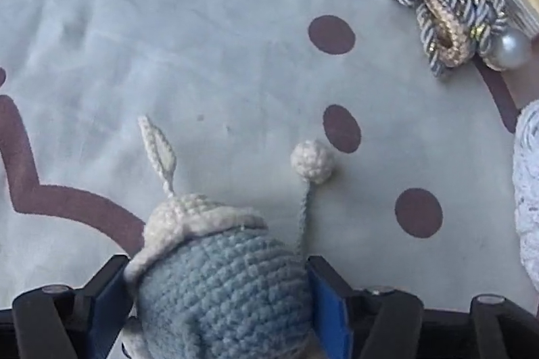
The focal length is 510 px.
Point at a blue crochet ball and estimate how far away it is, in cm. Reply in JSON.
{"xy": [224, 308], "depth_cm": 11.8}
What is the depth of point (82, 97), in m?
0.190
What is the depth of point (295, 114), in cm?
19.7
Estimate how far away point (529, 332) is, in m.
0.078
